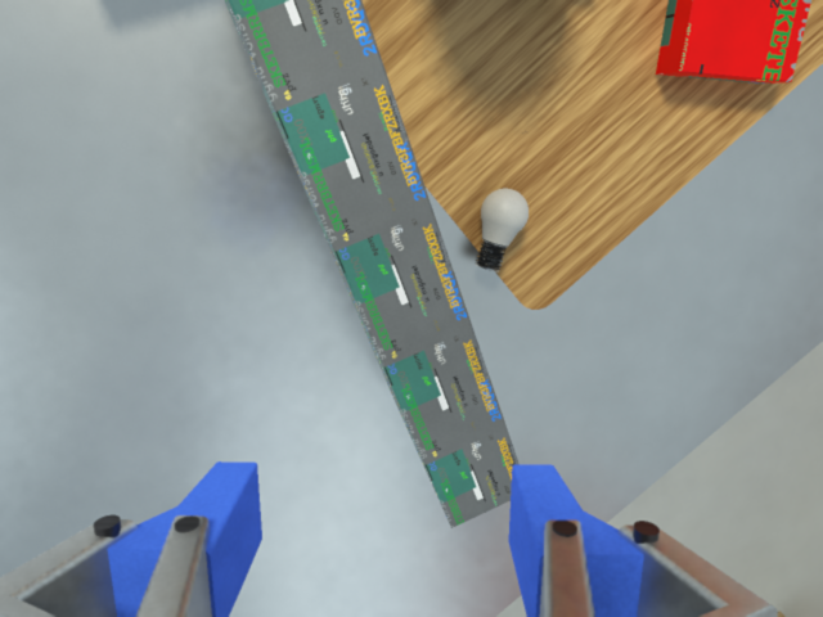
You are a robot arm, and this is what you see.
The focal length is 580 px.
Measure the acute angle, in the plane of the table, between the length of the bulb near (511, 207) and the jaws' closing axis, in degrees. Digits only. 74
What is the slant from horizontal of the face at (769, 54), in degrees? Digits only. 0
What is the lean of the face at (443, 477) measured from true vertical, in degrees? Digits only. 90
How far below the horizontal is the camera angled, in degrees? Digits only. 67
